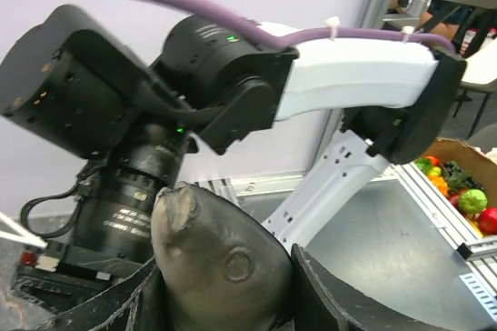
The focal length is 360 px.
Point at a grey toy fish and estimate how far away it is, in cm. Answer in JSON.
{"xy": [225, 269], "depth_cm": 10.6}
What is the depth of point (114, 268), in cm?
20.2
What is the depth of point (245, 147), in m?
0.76
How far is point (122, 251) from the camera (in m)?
0.21
